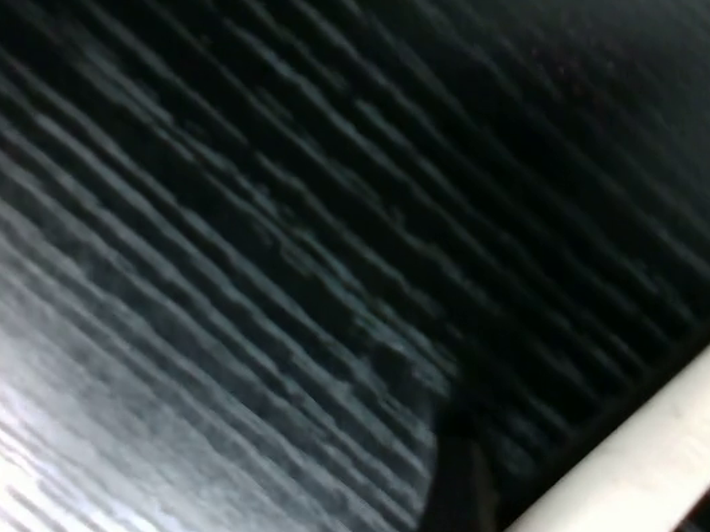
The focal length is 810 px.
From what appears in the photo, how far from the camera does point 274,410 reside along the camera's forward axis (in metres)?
0.124

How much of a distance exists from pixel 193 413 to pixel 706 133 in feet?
0.280

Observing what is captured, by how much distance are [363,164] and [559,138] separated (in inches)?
1.10

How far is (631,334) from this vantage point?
121 mm

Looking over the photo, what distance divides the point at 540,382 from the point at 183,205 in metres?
0.059

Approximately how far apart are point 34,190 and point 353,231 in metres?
0.047

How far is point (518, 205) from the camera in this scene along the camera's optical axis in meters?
0.118

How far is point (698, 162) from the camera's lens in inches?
4.58

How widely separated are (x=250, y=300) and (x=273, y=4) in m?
0.043

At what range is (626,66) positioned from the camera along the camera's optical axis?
11.4cm

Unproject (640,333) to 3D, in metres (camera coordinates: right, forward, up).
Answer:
(0.043, 0.121, -0.010)

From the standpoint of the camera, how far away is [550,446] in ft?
0.409

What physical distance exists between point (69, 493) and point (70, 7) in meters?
0.072

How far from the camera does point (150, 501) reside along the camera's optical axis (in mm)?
127

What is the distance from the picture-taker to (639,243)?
119 mm

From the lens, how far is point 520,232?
11.8 cm

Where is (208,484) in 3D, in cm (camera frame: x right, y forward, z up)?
(-2.3, 12.6, -3.4)

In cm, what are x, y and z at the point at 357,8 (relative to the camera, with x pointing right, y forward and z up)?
(0.0, 11.3, 3.5)
